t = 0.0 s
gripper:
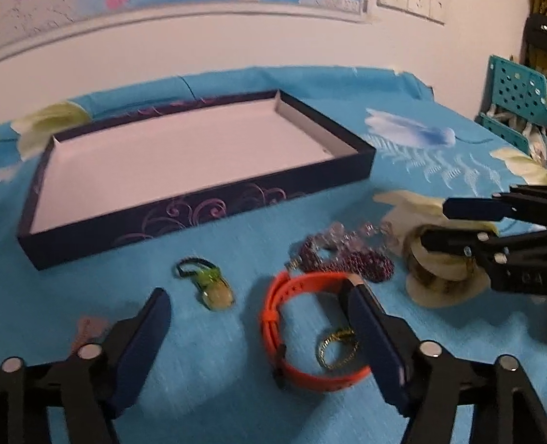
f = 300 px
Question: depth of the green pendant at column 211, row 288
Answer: roughly 15.9 cm

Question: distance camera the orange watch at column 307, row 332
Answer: roughly 15.2 cm

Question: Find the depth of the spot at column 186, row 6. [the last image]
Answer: roughly 31.9 cm

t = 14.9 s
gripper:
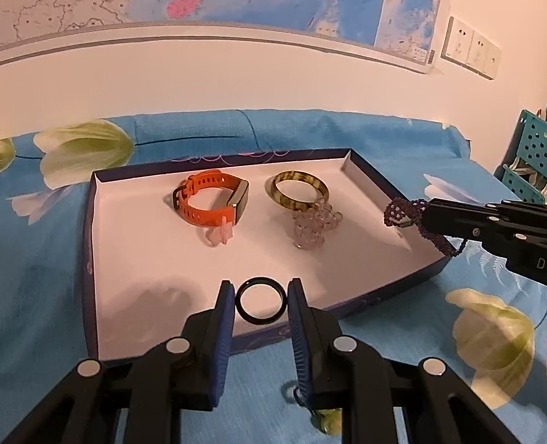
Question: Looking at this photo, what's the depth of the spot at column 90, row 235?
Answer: roughly 19.4 cm

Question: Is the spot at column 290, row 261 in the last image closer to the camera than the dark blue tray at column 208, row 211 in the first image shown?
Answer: no

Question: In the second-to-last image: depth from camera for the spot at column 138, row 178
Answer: roughly 24.8 cm

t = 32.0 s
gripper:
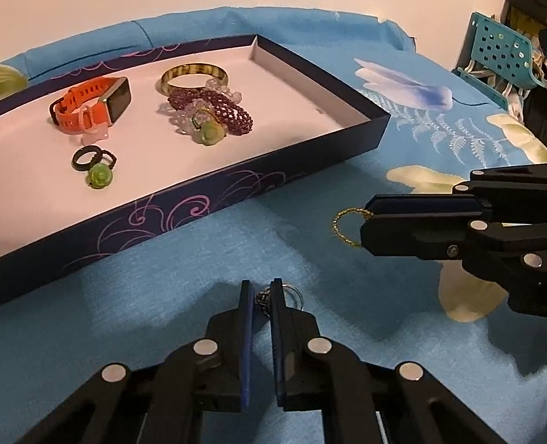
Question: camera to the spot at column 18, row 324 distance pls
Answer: roughly 9.7 cm

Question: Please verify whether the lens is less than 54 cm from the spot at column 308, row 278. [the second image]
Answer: yes

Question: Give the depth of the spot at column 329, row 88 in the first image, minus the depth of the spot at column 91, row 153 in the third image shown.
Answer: 30.4 cm

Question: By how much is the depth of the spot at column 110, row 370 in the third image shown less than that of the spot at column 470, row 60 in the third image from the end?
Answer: 57.5 cm

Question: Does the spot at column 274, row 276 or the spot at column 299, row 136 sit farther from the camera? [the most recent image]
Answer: the spot at column 299, row 136

